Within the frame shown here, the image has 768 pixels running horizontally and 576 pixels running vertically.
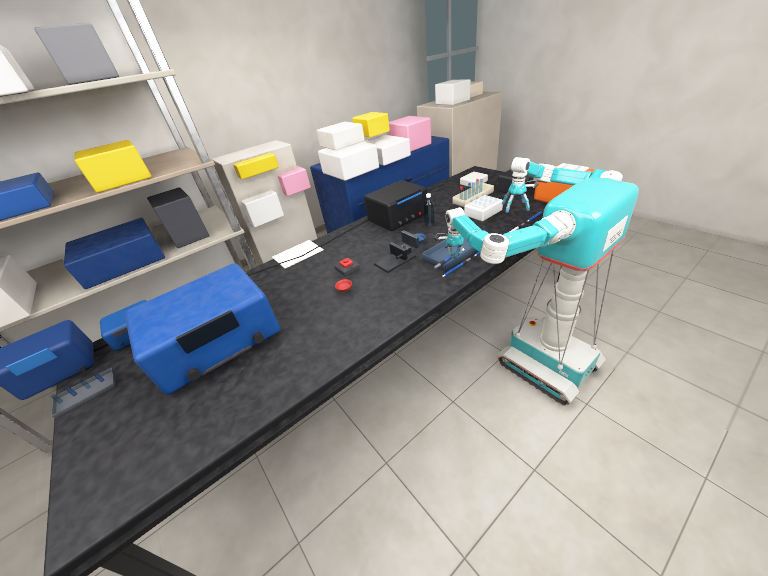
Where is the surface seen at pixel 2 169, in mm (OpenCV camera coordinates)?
(-2320, -721, 1966)

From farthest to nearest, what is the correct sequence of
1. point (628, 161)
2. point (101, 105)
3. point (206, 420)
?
point (628, 161), point (101, 105), point (206, 420)

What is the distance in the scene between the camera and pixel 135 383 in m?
1.40

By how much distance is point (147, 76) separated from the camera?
167.8cm

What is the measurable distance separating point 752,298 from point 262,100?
4.42m

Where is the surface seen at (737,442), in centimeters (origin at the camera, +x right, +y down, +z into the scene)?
(181.5, 79.3, 166.0)

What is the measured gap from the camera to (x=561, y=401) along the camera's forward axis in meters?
1.94

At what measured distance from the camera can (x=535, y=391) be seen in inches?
79.76

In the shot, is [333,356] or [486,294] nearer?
[333,356]

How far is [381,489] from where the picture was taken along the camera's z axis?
1697 millimetres

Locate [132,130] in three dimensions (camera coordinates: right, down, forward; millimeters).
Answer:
(-1759, -1102, 2261)

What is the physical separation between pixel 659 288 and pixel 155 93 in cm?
405.0

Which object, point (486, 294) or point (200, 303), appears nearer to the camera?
point (200, 303)

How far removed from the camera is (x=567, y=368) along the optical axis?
1.88 meters

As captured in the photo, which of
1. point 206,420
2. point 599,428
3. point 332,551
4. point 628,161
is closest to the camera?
point 206,420

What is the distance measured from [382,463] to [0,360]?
5.878 ft

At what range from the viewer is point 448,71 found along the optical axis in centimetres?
373.9

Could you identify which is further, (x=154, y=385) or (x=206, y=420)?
(x=154, y=385)

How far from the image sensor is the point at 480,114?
3354mm

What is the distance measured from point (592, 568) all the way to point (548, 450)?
1.608 feet

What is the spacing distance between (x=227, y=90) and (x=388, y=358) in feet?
9.17

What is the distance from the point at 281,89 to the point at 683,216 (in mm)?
4173

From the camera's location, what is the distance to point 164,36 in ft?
8.35
